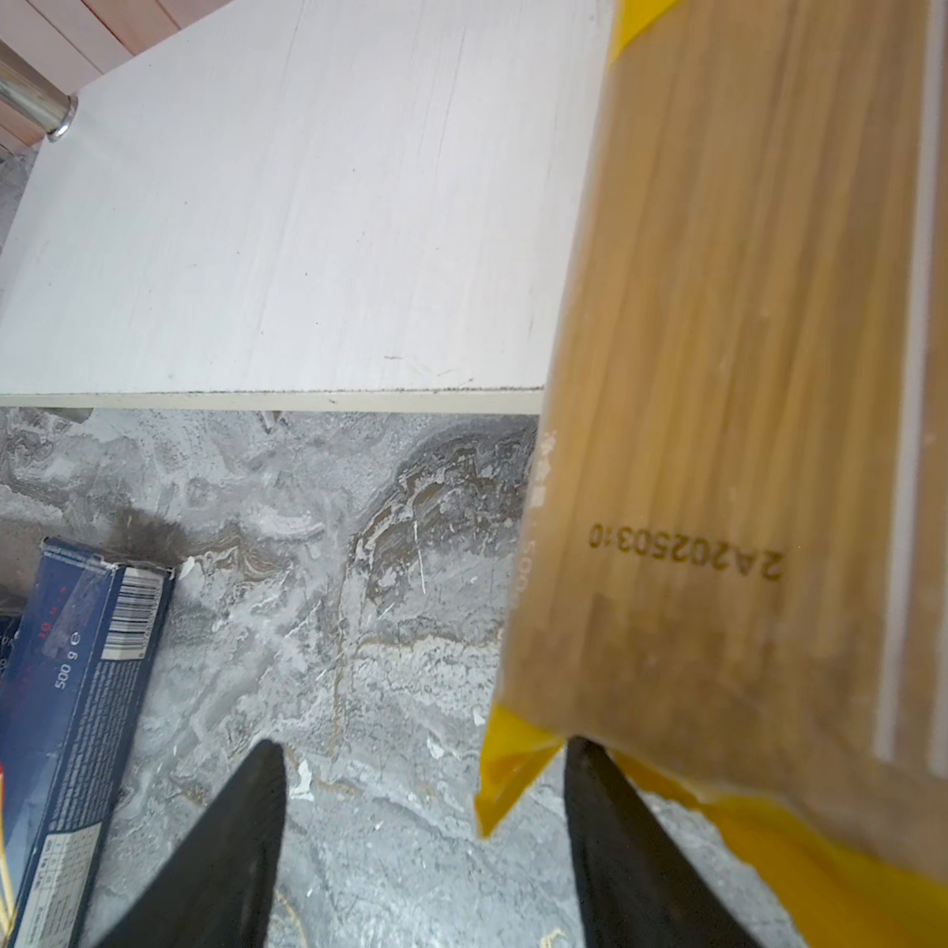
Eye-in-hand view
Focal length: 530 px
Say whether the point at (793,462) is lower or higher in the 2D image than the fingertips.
In the 2D image, the point at (793,462) appears higher than the fingertips.
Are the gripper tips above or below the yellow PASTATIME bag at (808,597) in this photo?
In the photo, the gripper tips are below the yellow PASTATIME bag at (808,597).
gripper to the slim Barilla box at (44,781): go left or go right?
left
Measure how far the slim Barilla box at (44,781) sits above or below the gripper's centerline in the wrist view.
Just 12.9 cm down.
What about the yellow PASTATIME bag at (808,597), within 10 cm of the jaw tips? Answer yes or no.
Yes
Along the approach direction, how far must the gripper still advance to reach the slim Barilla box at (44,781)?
Estimated 8.5 cm.
